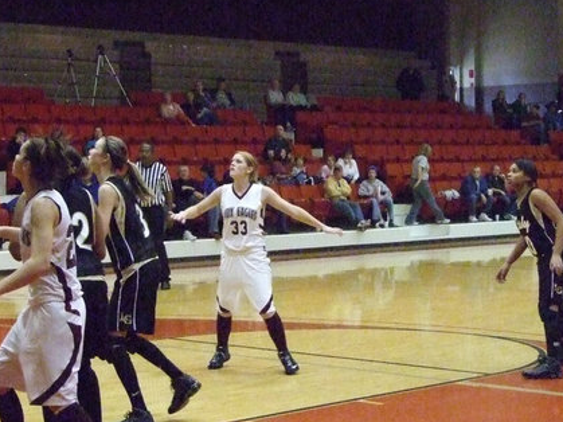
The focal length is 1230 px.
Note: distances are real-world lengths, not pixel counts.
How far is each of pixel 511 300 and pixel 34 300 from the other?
8.26m

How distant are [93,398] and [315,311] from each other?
649cm

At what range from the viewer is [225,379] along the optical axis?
8286 millimetres

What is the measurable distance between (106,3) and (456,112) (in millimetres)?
8660

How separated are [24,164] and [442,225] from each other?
58.2ft

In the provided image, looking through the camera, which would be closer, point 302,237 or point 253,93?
point 302,237

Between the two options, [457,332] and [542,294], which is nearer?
[542,294]

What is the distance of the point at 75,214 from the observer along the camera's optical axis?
5766 mm

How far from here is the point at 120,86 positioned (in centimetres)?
2441

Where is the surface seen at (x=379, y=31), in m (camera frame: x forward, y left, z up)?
(31.69, -2.51, 4.59)

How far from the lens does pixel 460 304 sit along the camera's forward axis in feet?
41.1

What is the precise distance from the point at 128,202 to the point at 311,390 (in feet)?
6.16

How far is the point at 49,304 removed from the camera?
527 centimetres

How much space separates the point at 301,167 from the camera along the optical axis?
2162 cm

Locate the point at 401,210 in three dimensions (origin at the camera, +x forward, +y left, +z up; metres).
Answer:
(23.37, -2.27, 0.01)

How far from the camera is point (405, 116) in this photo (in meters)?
27.4

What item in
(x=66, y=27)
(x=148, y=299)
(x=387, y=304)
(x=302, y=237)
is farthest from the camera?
(x=66, y=27)

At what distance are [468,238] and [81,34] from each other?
9.35 m

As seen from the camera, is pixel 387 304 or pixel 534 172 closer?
pixel 534 172

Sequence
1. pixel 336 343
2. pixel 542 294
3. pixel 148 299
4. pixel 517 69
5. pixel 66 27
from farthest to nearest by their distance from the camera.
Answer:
pixel 517 69, pixel 66 27, pixel 336 343, pixel 542 294, pixel 148 299

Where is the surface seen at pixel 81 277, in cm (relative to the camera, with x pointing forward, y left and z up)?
(591, 96, -32)

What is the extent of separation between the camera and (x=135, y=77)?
26.9 metres

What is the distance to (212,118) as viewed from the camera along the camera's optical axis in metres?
23.4
